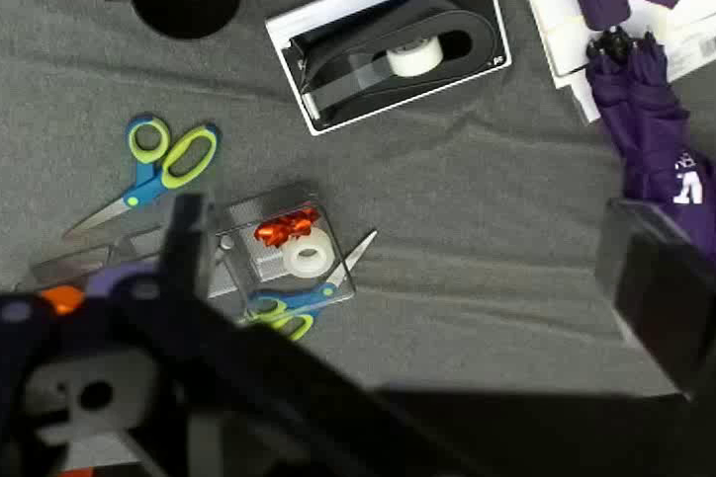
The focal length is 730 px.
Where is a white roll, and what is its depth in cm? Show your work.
Pixel: (307, 252)
Endpoints: (285, 268), (331, 244)
Size in pixels = √((331 - 285)² + (268 - 244)²) = 52 px
Actual size ≈ 5.7 cm
Depth = focal length × actual size / size in pixels = 730 × 5.7 / 52 = 80.0 cm
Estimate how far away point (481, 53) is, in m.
0.60
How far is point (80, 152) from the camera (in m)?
0.71
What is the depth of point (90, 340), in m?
0.11
